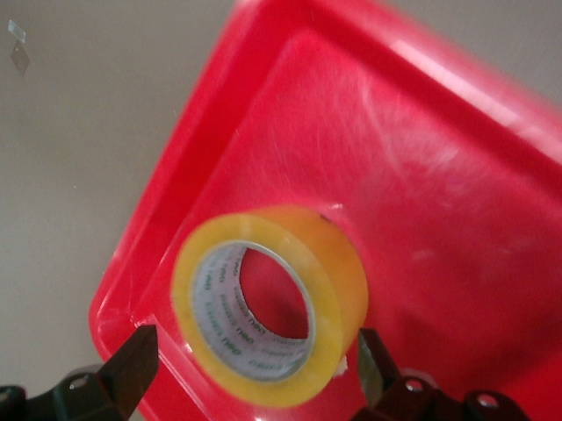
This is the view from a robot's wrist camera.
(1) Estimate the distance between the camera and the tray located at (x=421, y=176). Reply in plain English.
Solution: Looks like 17.9 centimeters.
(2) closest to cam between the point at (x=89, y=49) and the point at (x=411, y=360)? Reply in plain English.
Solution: The point at (x=411, y=360) is nearer the lens.
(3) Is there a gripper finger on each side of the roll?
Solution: Yes, one on each side
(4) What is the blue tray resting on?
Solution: The tray is red, not blue; it rests on a grey surface
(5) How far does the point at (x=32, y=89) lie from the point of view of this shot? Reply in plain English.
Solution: That's 34.0 centimeters.
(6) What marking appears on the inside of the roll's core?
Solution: Repeated green printed lettering
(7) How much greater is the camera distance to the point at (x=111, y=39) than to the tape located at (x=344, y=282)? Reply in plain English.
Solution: Just about 10.6 centimeters.
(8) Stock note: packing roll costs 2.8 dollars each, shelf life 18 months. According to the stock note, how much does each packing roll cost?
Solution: 2.8 dollars
